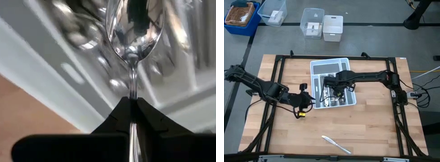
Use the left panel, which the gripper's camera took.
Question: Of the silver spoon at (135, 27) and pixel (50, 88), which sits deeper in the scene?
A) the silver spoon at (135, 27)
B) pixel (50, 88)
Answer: B

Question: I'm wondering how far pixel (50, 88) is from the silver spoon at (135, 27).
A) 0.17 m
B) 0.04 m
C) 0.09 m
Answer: A

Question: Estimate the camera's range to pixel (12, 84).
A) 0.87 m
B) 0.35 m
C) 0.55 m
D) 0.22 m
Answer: D

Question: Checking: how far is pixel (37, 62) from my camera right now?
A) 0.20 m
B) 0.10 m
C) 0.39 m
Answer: A

